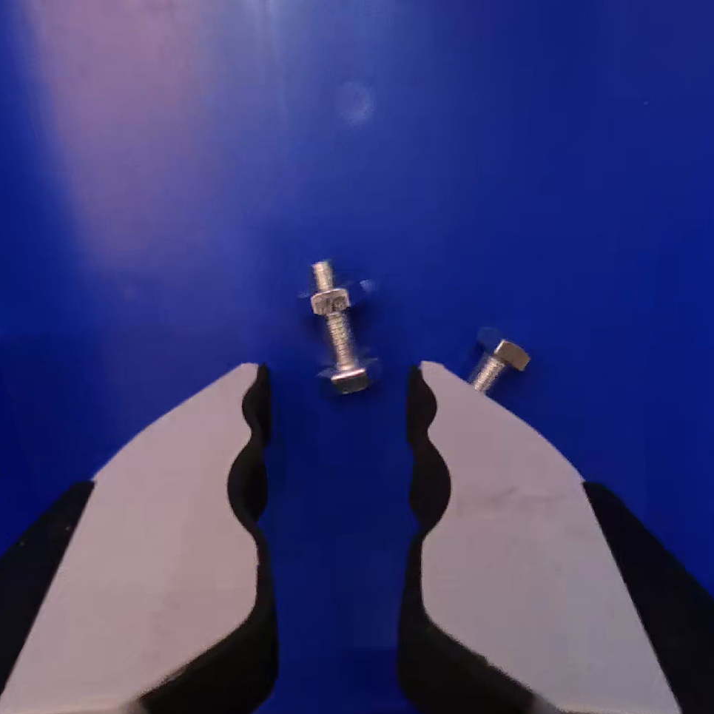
- Tell me the distance from the viewpoint to the spot at (49, 12). Use a full sentence.
- In this image, the depth of the spot at (49, 12) is roughly 13 centimetres.
- the depth at the nut located at (329, 302)? Use a full sentence.
- Looking through the camera, the nut located at (329, 302) is about 13 centimetres away.
- What's the camera's distance to the spot at (189, 226)? Use a full sentence.
- The camera's distance to the spot at (189, 226) comes out to 14 centimetres.
- How far away does the spot at (416, 527) sit from the point where this was shot? Use a full sentence.
- The camera's distance to the spot at (416, 527) comes out to 16 centimetres.
- Give an estimate of the distance between the spot at (253, 357) and the spot at (346, 567). Use a full sentence.
- The distance of the spot at (253, 357) from the spot at (346, 567) is about 6 centimetres.
- Find the depth of the spot at (253, 357). Use a full sentence.
- Seen from the camera, the spot at (253, 357) lies at a depth of 15 centimetres.
